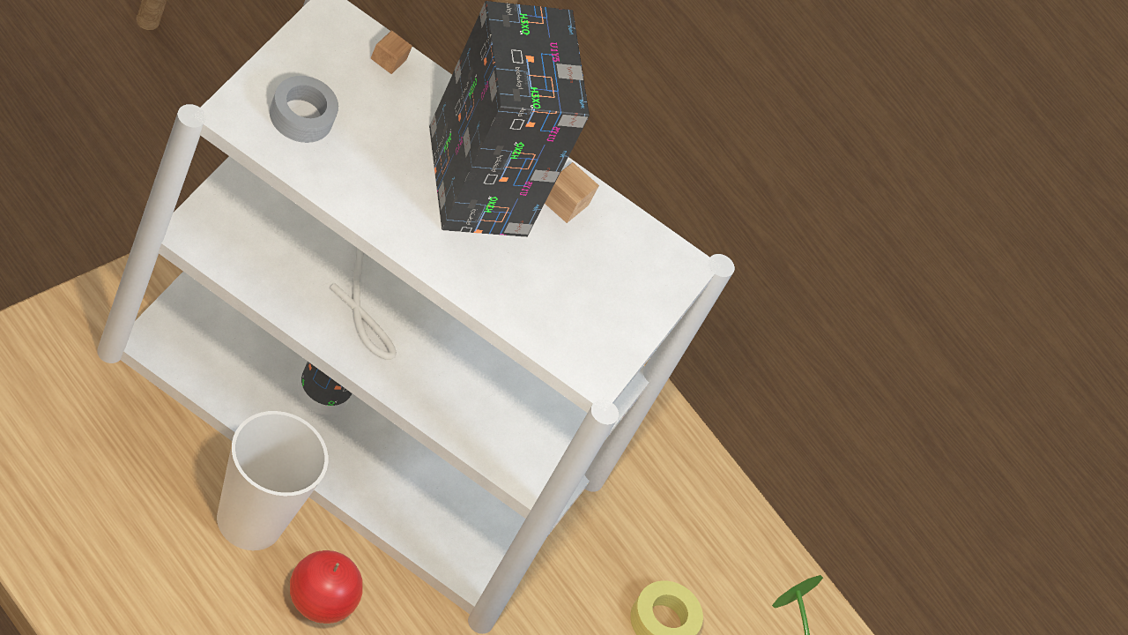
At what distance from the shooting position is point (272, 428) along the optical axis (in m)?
2.536

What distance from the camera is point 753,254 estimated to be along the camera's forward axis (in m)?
3.824

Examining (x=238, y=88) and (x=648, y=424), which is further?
(x=648, y=424)

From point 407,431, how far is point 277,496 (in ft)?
0.379

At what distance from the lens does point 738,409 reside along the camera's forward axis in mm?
3684

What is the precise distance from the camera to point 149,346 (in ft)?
8.656

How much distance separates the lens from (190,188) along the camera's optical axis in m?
3.619

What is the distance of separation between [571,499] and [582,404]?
0.345 metres

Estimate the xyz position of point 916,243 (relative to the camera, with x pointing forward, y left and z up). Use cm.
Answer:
(391.6, -44.3, 9.2)

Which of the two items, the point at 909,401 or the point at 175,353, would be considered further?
the point at 909,401

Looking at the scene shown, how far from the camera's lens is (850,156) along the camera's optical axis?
3.965m

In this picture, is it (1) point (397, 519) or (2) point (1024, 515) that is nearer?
(1) point (397, 519)

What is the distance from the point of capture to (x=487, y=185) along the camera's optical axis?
2348 mm

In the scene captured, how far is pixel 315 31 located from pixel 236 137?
0.132 metres

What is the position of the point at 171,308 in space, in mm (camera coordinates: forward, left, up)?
(2667, 336, 8)

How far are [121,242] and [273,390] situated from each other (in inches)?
37.13

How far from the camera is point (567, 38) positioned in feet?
7.626
